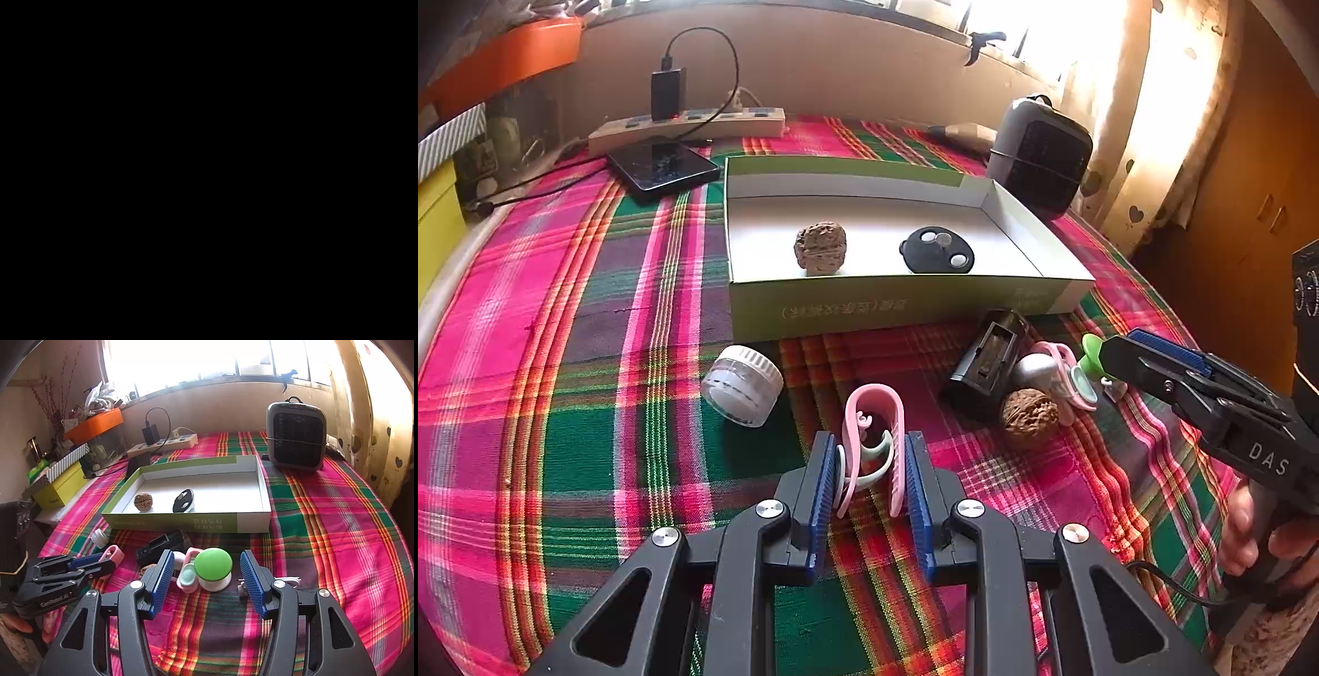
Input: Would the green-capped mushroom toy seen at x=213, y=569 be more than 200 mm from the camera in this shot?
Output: Nope
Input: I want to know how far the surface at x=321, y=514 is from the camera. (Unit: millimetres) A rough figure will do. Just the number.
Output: 183
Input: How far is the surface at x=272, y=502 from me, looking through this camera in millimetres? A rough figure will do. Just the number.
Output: 220
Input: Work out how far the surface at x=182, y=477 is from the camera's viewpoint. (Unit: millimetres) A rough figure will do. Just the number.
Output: 308
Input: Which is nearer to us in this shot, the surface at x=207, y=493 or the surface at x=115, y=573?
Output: surface at x=115, y=573
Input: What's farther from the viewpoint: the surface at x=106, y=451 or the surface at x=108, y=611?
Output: surface at x=106, y=451
